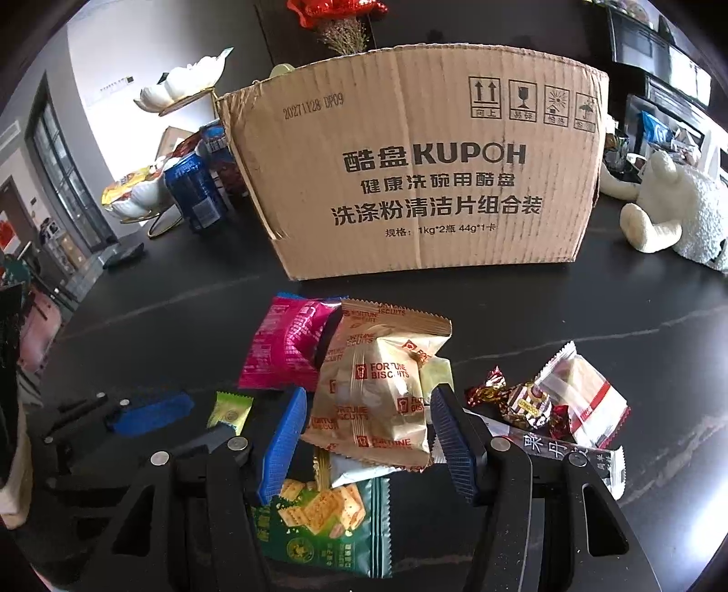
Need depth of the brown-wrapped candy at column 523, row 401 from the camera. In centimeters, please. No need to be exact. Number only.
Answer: 12
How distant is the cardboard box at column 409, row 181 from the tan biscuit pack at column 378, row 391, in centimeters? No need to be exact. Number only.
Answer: 11
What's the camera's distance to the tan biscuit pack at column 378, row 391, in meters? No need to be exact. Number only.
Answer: 0.12
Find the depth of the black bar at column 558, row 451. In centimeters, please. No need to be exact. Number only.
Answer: 10
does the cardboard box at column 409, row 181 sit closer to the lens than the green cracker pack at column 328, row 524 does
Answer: no
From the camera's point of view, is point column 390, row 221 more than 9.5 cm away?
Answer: yes
